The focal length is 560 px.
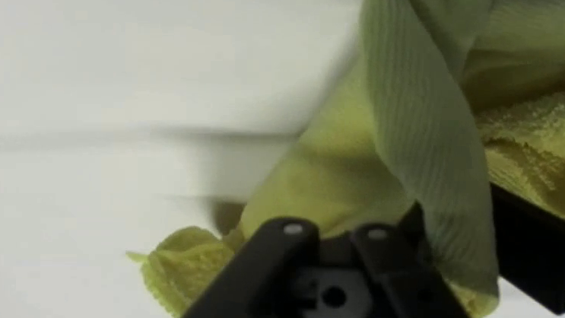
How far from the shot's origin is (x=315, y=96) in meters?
0.21

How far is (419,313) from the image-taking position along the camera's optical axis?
3.63 inches

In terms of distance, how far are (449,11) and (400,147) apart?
40 millimetres

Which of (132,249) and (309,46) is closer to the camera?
(309,46)

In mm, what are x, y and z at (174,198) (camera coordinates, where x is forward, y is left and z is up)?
(248, 45, -17)

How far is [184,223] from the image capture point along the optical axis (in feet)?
0.84

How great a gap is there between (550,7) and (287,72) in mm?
93

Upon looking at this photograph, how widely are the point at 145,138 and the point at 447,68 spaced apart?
0.13 meters

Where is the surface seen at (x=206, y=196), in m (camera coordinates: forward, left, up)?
(0.244, 0.031, -0.016)

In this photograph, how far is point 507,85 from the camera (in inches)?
6.39

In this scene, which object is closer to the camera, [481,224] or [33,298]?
[481,224]

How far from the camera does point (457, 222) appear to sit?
0.13 meters

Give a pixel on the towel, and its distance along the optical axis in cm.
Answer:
(436,141), 13.0 cm

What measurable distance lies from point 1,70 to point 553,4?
191 millimetres

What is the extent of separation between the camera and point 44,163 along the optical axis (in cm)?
24.4

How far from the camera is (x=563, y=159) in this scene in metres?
0.16

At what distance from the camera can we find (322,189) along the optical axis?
0.17m

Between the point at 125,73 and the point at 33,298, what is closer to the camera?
the point at 125,73
